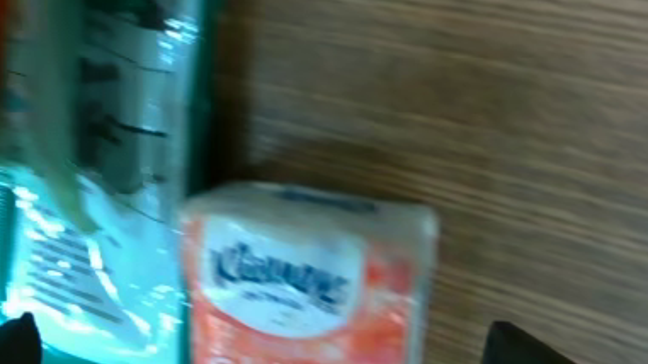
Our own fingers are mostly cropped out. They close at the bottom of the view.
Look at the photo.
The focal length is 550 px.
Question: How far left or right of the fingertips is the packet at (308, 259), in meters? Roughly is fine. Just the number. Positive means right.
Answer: 0.01

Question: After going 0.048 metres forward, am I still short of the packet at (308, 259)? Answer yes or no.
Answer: No.

